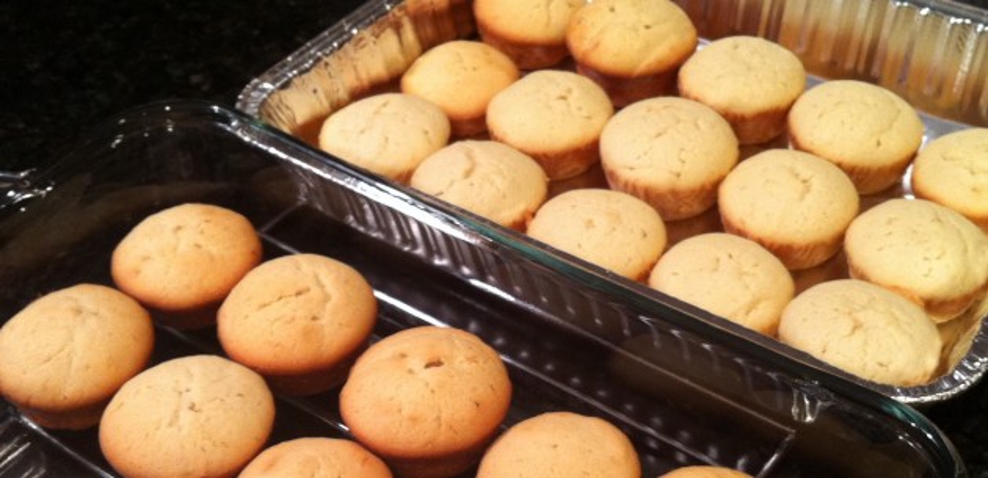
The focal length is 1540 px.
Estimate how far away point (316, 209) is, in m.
0.740
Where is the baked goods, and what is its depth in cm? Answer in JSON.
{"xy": [863, 331], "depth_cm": 63.5}
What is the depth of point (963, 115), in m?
0.785
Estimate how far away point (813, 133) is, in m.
0.748
